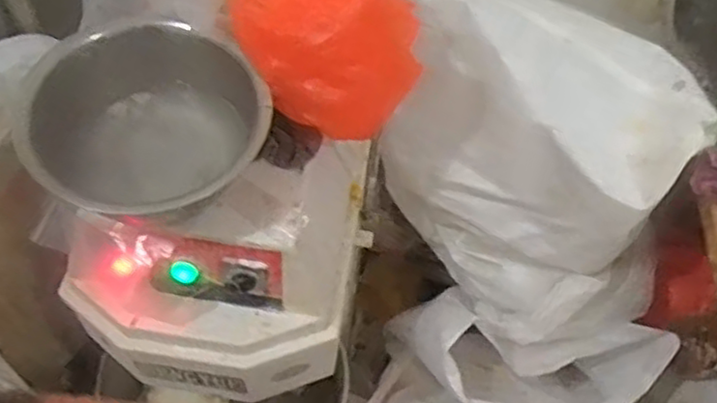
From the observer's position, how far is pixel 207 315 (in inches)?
27.97

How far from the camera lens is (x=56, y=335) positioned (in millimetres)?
856

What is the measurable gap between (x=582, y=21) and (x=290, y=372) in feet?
1.700

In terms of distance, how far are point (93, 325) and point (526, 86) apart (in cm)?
55.6

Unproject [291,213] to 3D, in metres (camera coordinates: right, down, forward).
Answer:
(-0.065, 0.011, 0.686)

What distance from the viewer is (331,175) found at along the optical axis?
0.768m

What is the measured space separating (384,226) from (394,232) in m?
0.021

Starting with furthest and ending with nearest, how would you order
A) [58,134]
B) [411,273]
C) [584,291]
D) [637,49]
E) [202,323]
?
[411,273] → [584,291] → [637,49] → [202,323] → [58,134]

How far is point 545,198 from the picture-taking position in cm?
87.3

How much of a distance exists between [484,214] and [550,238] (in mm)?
85

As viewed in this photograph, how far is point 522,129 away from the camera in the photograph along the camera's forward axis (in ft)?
2.745

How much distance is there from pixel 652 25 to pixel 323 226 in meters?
0.548

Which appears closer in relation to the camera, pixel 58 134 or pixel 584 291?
pixel 58 134

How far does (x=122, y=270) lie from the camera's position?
2.191ft

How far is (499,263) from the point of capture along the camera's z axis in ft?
3.094

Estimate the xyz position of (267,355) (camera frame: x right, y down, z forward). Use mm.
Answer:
(-94, 160, 728)

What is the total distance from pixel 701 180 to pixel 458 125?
0.871 ft

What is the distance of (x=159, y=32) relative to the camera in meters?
0.642

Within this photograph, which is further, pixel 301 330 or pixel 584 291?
pixel 584 291

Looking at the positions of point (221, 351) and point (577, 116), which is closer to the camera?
point (221, 351)

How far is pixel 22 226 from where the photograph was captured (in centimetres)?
70.2

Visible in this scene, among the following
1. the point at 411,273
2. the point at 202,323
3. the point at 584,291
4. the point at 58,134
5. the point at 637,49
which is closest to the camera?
the point at 58,134

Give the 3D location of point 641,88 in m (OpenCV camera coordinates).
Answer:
(0.319, -0.128, 0.831)
